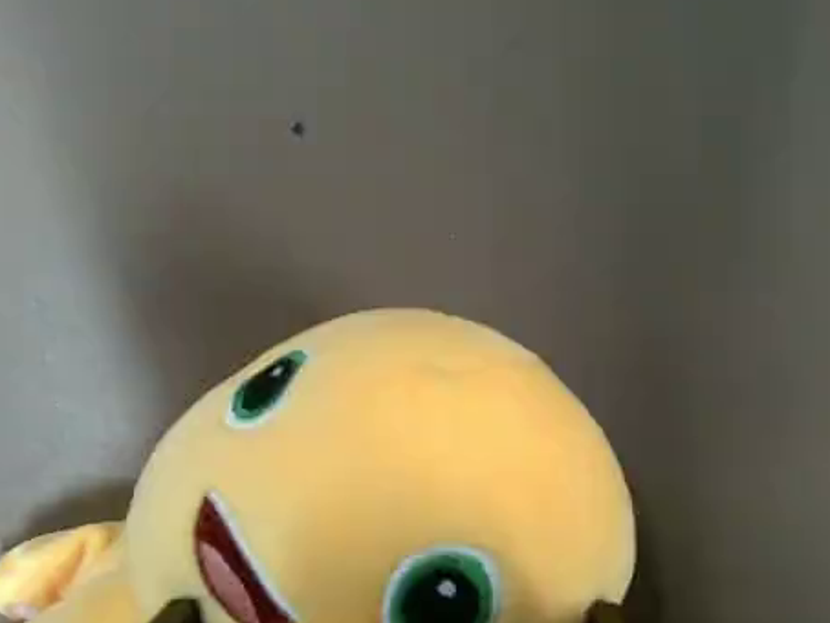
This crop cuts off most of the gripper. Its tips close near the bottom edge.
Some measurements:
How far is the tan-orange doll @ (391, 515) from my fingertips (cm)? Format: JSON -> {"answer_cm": 4.6}
